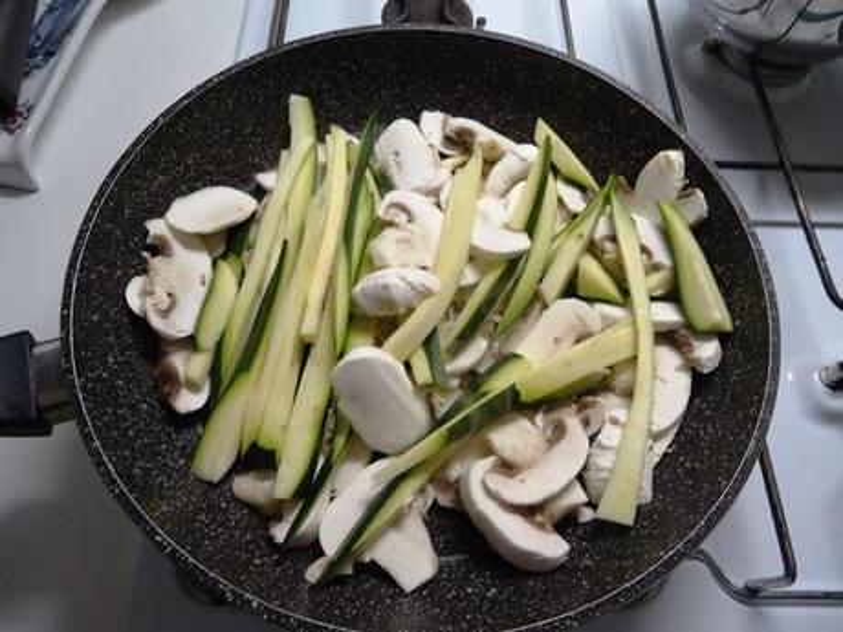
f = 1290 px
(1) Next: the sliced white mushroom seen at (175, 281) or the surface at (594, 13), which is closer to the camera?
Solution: The sliced white mushroom seen at (175, 281).
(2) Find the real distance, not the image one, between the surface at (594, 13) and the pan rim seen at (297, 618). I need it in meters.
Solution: 0.387 metres.
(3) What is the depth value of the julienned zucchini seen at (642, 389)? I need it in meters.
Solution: 0.496 metres.
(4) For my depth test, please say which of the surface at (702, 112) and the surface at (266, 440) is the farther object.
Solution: The surface at (702, 112).
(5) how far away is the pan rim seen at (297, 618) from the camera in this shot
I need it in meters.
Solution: 0.435 metres.
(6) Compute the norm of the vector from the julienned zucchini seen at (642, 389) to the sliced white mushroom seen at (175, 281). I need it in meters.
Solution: 0.190 metres.
